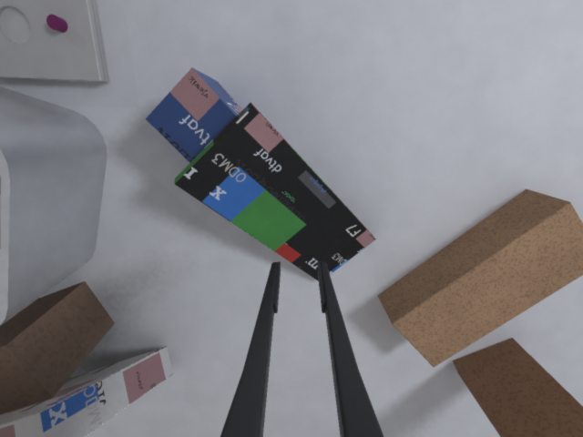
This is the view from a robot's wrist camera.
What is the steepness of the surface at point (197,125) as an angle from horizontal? 0°
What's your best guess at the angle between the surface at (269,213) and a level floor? 24°
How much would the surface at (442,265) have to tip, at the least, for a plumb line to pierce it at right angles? 90°
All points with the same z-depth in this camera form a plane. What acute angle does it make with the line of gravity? 71°
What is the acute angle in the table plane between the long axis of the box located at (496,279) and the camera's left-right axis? 42°
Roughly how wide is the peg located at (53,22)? 1 centimetre
